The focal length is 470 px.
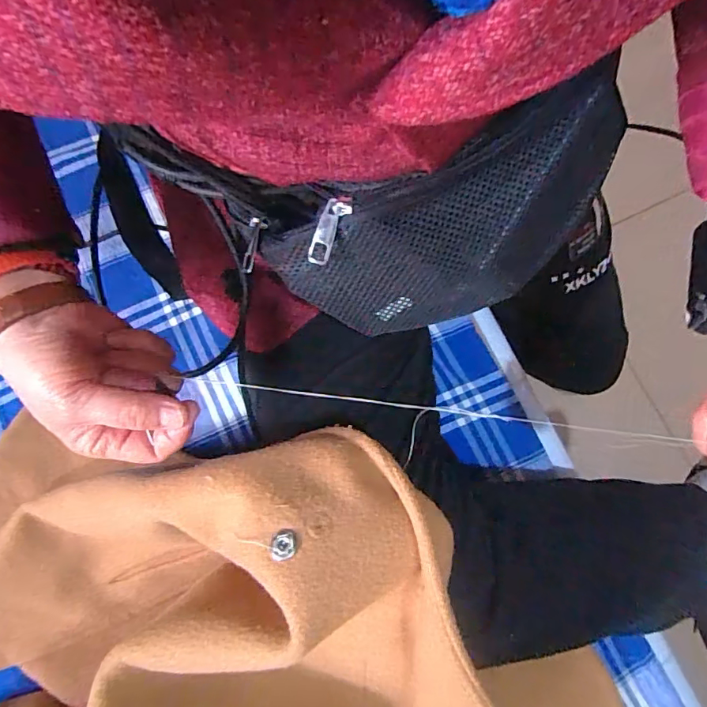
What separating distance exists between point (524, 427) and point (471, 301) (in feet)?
0.701

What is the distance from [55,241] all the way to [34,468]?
0.832 feet

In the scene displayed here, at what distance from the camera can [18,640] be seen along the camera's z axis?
0.387 m

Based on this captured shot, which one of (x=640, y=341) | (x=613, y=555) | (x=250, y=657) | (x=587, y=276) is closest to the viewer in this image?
(x=250, y=657)

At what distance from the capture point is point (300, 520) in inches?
8.83

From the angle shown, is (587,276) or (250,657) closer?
(250,657)

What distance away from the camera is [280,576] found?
8.39 inches

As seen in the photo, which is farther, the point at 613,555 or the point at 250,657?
the point at 613,555

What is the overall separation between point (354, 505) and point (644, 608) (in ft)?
1.223

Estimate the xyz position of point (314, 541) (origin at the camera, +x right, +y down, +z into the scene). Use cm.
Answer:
(-1.8, 9.0, 21.9)

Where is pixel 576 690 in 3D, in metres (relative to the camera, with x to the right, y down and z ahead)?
(0.195, 0.294, 0.391)

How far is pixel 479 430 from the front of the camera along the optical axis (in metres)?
0.460

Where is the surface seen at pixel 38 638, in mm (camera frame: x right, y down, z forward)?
(-270, 245, 391)

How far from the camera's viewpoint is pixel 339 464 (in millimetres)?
243

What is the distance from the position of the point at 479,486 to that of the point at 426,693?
0.777 ft

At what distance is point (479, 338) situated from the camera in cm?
49.7

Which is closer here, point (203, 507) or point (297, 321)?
point (203, 507)

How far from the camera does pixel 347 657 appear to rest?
27.1 centimetres

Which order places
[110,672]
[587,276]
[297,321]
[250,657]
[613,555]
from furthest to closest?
[587,276], [613,555], [297,321], [110,672], [250,657]

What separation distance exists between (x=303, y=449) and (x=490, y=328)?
0.317 metres

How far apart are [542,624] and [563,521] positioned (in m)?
0.095

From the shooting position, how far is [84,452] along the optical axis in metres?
0.275

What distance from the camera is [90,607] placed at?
15.50 inches
